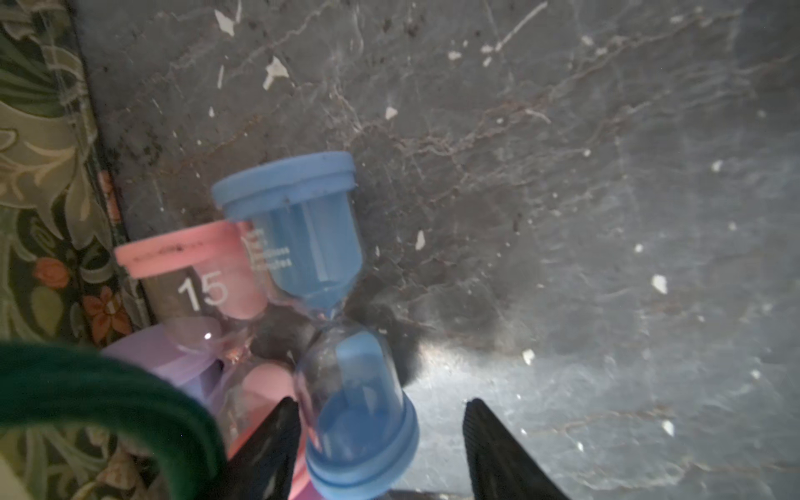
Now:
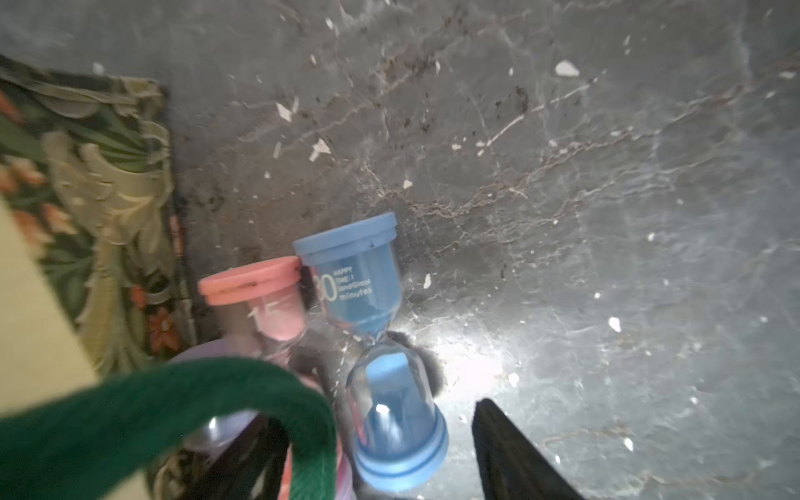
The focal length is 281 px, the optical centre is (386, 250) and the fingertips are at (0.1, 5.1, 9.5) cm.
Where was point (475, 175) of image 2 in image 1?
[480, 94]
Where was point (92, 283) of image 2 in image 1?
out of view
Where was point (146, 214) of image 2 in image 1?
[69, 172]
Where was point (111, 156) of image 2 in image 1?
[11, 96]
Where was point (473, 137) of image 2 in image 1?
[478, 40]
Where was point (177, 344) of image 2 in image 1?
[128, 329]
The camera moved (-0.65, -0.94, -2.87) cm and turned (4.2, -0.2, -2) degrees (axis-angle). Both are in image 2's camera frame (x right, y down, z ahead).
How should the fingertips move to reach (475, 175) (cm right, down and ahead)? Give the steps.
In image 1: (480, 94)
Lens distortion: small
With the camera's turn undone = (480, 94) rotated by (-4.2, 0.2, 2) degrees = (483, 123)
Disparity in y = 123 - 175 = -52 px
Pixels from centre = 123 - 250 = -127 px
Depth = (focal length * move down - pixels from centre * move ahead) / disparity = (281 * (-0.94) - (-127) * (-2.87)) / (-52) = (-264.14 - 364.49) / (-52) = -628.63 / (-52) = 12.1 cm
Right of the camera ~ 3.8 cm
Down from the camera ~ -3.0 cm
Offset = (right, down, depth) - fingertips = (3.8, -3.0, 12.1) - (0.1, 5.1, 9.5) = (3.7, -8.1, 2.6) cm
Between the fingers? no
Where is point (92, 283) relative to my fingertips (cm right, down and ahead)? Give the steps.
In image 1: out of view, so can't triangulate
Depth ~ 12.1 cm
Right of the camera = (x - centre x) * depth / focal length = (92 - 386) * 12.1 / 281 = -12.7 cm
Down from the camera = (y - centre y) * depth / focal length = (283 - 250) * 12.1 / 281 = 1.4 cm
Offset = (right, down, depth) - fingertips = (-12.7, 1.4, 12.1) - (0.1, 5.1, 9.5) = (-12.8, -3.7, 2.6) cm
Between the fingers? no
